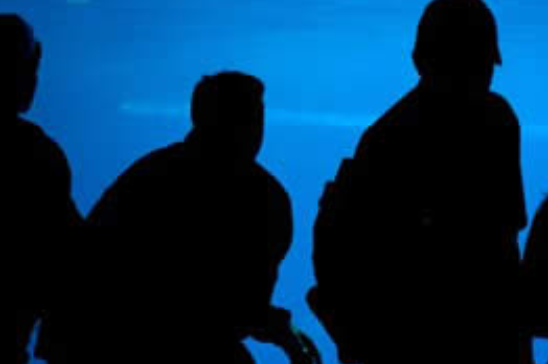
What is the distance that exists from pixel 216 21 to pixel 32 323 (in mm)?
32531

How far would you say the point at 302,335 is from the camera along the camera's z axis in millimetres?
3191

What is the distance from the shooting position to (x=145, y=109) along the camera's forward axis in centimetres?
6797

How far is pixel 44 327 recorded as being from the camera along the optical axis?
9.79ft

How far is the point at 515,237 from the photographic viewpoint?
271 cm

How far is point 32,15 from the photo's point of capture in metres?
50.3

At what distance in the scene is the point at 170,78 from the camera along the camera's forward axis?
53676 mm

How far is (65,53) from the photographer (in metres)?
54.7

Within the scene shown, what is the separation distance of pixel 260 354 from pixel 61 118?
3175 cm

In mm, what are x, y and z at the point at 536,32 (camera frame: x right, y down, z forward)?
(8013, -4559, 26988)

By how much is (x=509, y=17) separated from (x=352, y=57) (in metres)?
14.7

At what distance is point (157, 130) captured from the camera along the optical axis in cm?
7433

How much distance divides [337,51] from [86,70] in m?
23.0

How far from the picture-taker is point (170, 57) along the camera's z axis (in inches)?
1933

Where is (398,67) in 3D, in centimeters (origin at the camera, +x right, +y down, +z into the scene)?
(668, -610, 4755)

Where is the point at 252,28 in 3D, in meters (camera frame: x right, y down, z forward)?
(-0.77, -5.45, 31.61)

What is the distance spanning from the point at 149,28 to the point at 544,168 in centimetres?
4756
